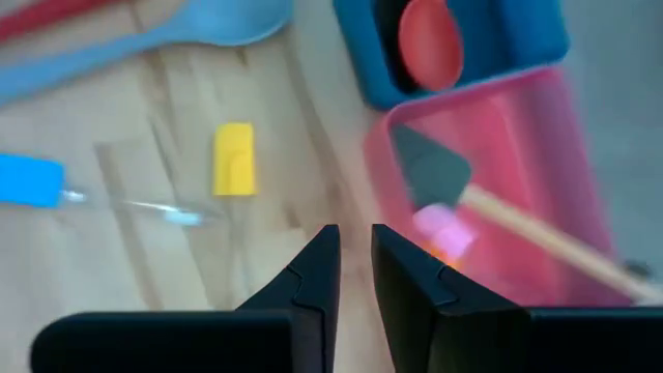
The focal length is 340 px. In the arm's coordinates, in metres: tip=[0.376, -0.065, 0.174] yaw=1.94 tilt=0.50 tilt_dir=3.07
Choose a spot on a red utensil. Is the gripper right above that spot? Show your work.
Red utensil: pixel (26, 16)
Going straight down, the gripper lands at: (292, 225)
Error right in the image: about -0.188 m
Error up in the image: about 0.143 m
Image right, in the arm's axes = (cos(yaw), sin(yaw)) = (cos(1.94), sin(1.94)) = (-0.361, 0.933)
Image up, in the arm's axes = (-sin(yaw), cos(yaw)) = (-0.933, -0.361)
Move = error right * image right + error up * image up = -0.188 * (-0.361, 0.933) + 0.143 * (-0.933, -0.361) = (-0.066, -0.227) m
Goal = tip + move = (0.376, -0.065) + (-0.066, -0.227) = (0.310, -0.292) m
Distance to move = sqrt((-0.066)^2 + (-0.227)^2) = 0.236 m
Lined up (within 0.02 m)? 0.236 >= 0.02, so no
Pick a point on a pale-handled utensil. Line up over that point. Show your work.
Pale-handled utensil: pixel (218, 22)
Going straight down, the gripper lands at: (292, 225)
Error right in the image: about -0.064 m
Error up in the image: about 0.160 m
Image right, in the arm's axes = (cos(yaw), sin(yaw)) = (cos(1.94), sin(1.94)) = (-0.361, 0.933)
Image up, in the arm's axes = (-sin(yaw), cos(yaw)) = (-0.933, -0.361)
Move = error right * image right + error up * image up = -0.064 * (-0.361, 0.933) + 0.160 * (-0.933, -0.361) = (-0.126, -0.117) m
Goal = tip + move = (0.376, -0.065) + (-0.126, -0.117) = (0.250, -0.182) m
Distance to move = sqrt((-0.126)^2 + (-0.117)^2) = 0.172 m
Lined up already (within 0.02 m)? 0.172 >= 0.02, so no
